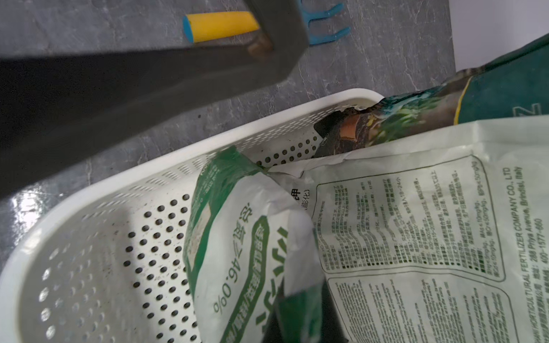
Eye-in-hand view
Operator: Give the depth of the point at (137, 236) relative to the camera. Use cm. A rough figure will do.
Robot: 25 centimetres
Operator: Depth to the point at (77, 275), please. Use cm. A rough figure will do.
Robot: 21 centimetres
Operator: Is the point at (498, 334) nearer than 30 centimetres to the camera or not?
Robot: Yes
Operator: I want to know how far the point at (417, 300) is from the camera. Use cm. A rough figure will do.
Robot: 17 centimetres
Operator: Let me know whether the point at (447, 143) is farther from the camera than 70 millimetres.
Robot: Yes
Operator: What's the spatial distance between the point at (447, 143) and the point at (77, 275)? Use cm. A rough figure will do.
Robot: 28 centimetres
